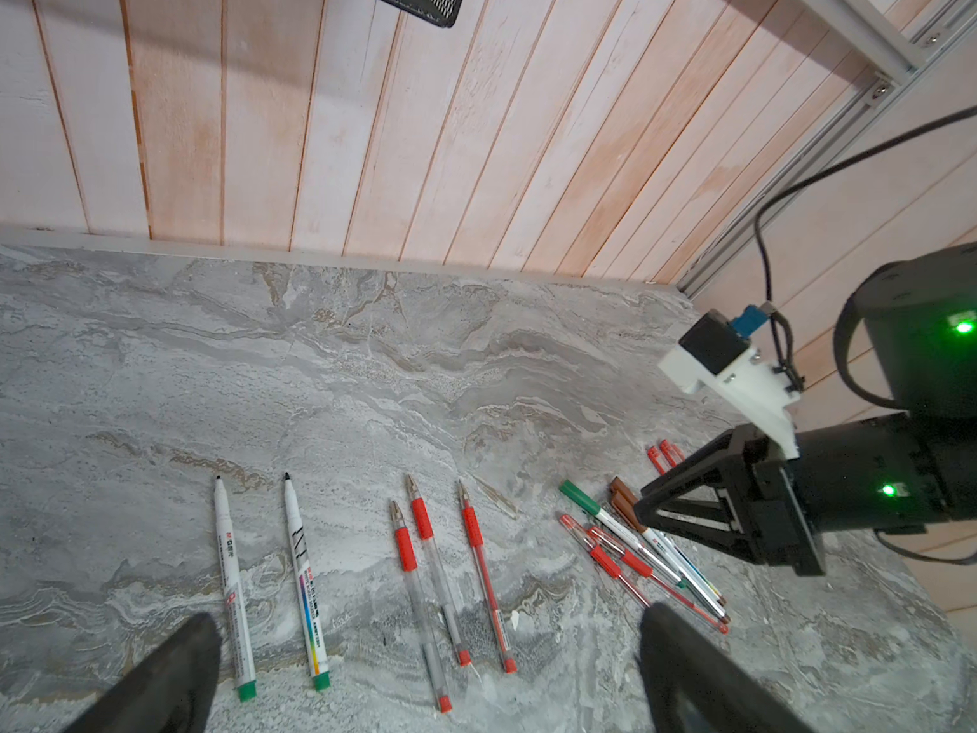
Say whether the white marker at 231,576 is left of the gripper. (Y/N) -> Y
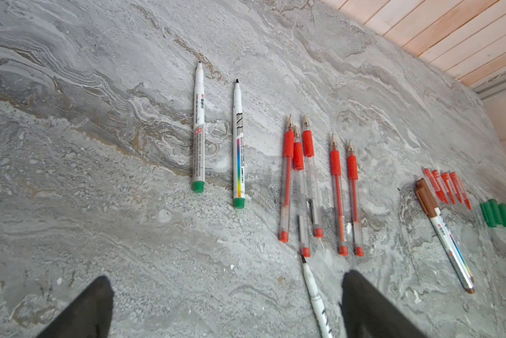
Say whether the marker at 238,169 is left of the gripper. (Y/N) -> N
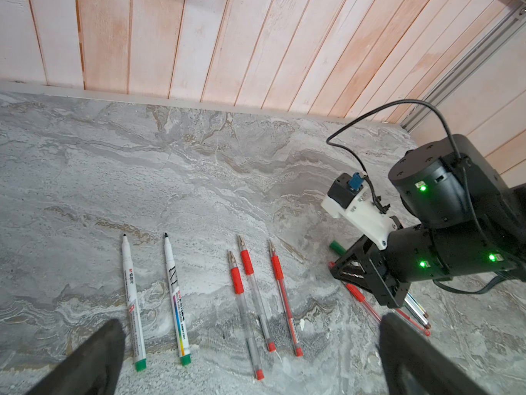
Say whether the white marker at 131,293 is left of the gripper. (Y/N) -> Y
